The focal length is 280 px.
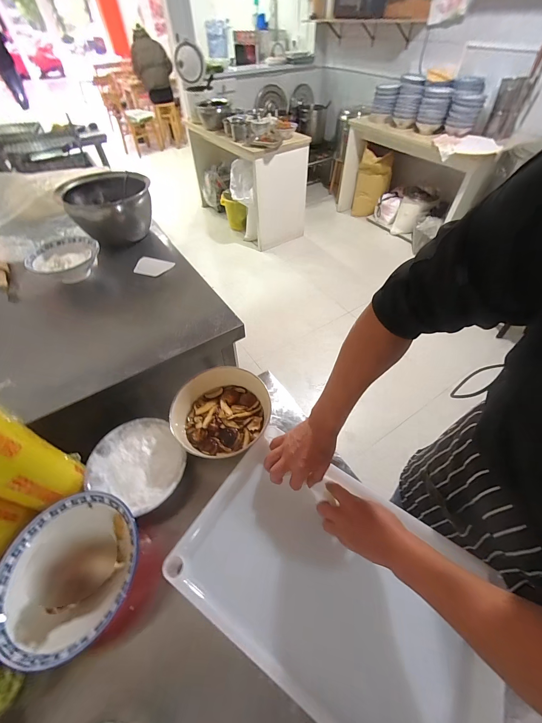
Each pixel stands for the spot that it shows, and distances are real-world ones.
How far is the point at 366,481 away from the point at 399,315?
109.3 cm

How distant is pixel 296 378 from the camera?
1637 millimetres

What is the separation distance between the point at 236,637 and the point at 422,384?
1441mm

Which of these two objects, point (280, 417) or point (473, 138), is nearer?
point (280, 417)

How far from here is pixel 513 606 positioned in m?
0.273

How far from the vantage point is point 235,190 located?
6.801 ft

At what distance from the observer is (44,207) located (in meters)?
1.012

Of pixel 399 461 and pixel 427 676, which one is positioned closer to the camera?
pixel 427 676

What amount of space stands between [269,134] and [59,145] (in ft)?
4.423

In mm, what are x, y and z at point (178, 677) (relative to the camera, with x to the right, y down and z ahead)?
(-149, 505, 450)

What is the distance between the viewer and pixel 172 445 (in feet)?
1.816

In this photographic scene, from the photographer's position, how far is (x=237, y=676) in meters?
0.471

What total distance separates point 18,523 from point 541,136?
3153 mm

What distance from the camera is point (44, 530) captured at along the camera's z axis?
426mm

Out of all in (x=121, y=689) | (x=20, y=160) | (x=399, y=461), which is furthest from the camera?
(x=20, y=160)

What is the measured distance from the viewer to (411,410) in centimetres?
147.1

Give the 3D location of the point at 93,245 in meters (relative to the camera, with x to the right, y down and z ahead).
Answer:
(-0.516, -0.338, 0.819)

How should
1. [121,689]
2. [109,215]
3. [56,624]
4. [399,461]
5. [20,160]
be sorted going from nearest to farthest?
[56,624] < [121,689] < [109,215] < [399,461] < [20,160]

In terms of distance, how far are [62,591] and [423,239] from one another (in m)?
2.782

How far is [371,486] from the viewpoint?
123.1 cm

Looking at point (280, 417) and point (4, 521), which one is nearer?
point (4, 521)

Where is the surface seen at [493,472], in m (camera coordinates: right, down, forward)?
(0.290, 0.145, 0.368)

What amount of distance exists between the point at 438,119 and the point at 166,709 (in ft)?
10.294
